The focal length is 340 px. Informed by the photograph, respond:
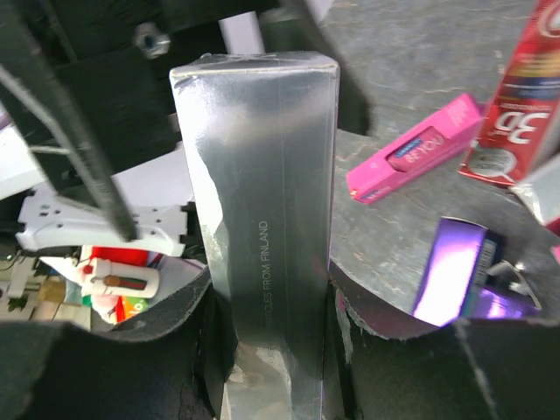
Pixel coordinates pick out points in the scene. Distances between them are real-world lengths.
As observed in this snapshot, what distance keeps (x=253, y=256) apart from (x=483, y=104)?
1.181 feet

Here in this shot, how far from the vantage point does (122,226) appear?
97mm

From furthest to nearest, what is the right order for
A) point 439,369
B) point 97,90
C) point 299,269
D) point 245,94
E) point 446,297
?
point 446,297, point 97,90, point 299,269, point 245,94, point 439,369

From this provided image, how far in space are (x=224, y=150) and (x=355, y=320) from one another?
0.161ft

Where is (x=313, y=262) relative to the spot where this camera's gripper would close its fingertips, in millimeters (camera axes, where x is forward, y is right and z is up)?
(-51, 12, 6)

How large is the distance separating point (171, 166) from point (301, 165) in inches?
29.71

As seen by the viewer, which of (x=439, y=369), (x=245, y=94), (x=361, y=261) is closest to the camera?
(x=439, y=369)

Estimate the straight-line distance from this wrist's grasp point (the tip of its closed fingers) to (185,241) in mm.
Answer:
342

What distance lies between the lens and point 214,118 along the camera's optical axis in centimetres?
7.7

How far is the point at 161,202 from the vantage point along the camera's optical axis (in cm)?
83.4

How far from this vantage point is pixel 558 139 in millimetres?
269

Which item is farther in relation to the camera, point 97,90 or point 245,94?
point 97,90

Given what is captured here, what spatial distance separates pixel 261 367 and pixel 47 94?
4.42 inches

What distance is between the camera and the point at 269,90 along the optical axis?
7.5cm

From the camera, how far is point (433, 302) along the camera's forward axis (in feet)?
0.969

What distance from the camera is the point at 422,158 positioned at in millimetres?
369

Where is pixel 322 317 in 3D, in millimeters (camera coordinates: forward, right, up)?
(108, 14, -34)

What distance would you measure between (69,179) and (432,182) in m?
0.348

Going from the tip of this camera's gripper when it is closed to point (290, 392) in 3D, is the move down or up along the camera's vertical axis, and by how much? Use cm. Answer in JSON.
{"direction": "down", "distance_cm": 4.4}

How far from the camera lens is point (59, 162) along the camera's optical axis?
0.143m

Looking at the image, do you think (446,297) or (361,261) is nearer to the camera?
(446,297)

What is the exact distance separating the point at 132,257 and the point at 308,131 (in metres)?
0.901

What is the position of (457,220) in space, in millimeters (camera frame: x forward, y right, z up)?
(297, 156, -8)

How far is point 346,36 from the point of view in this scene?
1.811ft

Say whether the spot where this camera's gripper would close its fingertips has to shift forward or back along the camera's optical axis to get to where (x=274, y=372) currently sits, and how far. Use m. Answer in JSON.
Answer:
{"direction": "back", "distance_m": 0.033}

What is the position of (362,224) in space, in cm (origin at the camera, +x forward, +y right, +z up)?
(43.8, 10.8, -1.7)

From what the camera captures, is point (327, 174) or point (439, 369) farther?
point (327, 174)
